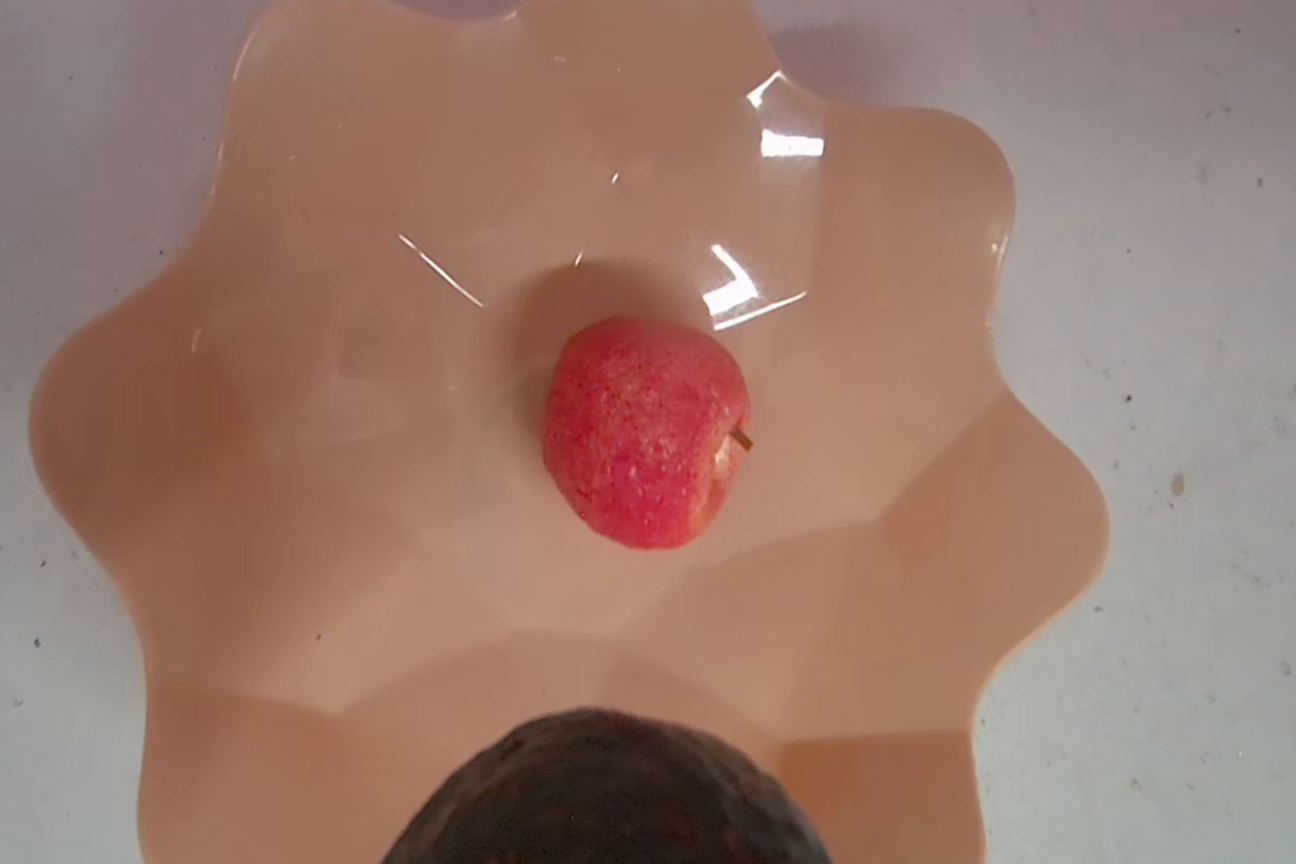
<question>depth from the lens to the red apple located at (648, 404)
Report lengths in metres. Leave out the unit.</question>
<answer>0.214</answer>
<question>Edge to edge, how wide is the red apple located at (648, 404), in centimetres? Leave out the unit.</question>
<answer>5.5</answer>
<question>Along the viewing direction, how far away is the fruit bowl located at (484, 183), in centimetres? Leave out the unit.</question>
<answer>23.3</answer>
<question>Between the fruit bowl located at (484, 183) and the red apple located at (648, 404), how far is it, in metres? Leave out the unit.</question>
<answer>0.077</answer>
